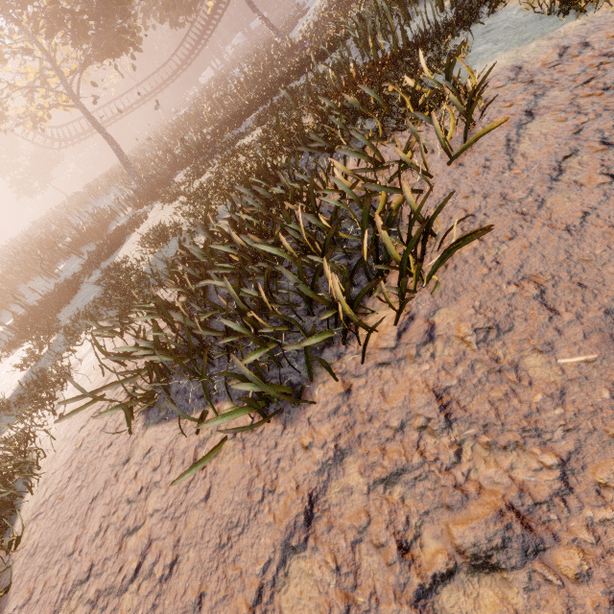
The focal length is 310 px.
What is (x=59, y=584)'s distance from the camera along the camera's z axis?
3137 millimetres

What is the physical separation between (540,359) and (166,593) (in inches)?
131

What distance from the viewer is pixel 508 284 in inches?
96.7

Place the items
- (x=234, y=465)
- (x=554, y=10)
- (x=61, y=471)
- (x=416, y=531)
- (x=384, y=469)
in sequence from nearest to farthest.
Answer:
(x=416, y=531) < (x=384, y=469) < (x=234, y=465) < (x=61, y=471) < (x=554, y=10)

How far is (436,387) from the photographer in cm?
228

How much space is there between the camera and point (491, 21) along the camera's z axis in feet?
20.9

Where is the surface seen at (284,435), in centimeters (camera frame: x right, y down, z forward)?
(-20, 116, 278)

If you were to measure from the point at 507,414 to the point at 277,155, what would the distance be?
8.96 m

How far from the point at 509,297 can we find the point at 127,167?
21.8 m

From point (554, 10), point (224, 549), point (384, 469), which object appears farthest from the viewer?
point (554, 10)

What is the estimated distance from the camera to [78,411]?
489 centimetres

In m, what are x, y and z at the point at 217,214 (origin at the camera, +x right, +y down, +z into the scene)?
(-2.48, -2.56, 8.50)

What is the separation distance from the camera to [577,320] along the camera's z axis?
6.64ft

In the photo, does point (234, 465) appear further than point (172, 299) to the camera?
No

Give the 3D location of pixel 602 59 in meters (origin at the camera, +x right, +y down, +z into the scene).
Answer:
(3.73, -3.12, 3.87)

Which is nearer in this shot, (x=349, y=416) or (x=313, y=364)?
(x=349, y=416)

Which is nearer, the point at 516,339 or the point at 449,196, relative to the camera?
the point at 516,339

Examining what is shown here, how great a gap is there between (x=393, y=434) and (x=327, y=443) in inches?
22.1

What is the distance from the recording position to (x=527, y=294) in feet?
7.63

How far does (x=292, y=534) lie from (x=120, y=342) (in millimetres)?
5817

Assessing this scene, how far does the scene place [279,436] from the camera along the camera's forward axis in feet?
9.20

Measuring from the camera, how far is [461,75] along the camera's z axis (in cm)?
518

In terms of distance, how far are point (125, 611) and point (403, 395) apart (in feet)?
9.60
